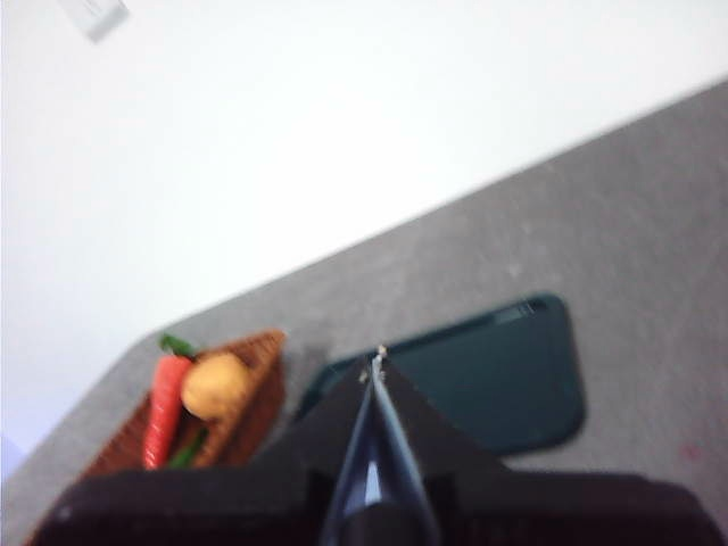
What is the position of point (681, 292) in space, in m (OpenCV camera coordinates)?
(0.231, 0.016, 0.385)

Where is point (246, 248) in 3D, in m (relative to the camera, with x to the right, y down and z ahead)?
(-0.229, -0.041, 0.924)

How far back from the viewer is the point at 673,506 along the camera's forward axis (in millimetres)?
54

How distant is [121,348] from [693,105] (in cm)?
112.3

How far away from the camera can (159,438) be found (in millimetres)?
545

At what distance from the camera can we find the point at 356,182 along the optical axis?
818mm

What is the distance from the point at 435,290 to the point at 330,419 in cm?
50.1

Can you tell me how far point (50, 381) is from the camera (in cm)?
121.5

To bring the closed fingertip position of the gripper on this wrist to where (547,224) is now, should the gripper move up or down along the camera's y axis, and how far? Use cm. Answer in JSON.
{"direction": "up", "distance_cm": 8.2}

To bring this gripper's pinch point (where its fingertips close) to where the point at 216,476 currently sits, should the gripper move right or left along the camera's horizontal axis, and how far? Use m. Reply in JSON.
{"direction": "left", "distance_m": 0.018}

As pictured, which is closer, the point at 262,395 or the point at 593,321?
the point at 593,321

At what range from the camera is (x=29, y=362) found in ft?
3.919

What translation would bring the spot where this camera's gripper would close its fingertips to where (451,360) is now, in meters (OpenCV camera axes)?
(0.069, 0.050, 0.334)

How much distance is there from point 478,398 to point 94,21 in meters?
0.788

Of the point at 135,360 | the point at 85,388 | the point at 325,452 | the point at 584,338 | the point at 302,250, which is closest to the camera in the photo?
the point at 325,452

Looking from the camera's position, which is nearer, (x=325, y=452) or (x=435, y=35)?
(x=325, y=452)

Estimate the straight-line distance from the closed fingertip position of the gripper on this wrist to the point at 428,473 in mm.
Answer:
48

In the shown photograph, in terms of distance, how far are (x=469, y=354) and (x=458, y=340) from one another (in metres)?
0.027

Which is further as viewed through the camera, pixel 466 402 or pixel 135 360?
pixel 135 360

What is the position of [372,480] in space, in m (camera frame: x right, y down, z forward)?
(0.000, 0.061, 0.150)

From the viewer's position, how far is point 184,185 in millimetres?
884

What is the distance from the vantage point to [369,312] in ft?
2.077

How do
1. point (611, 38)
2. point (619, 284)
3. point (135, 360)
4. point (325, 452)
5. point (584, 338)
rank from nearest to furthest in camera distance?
point (325, 452) → point (584, 338) → point (619, 284) → point (611, 38) → point (135, 360)

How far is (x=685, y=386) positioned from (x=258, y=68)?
67.9 centimetres

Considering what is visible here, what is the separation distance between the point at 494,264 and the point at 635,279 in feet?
0.542

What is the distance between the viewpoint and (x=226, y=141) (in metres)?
0.827

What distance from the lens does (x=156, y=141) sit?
85.1cm
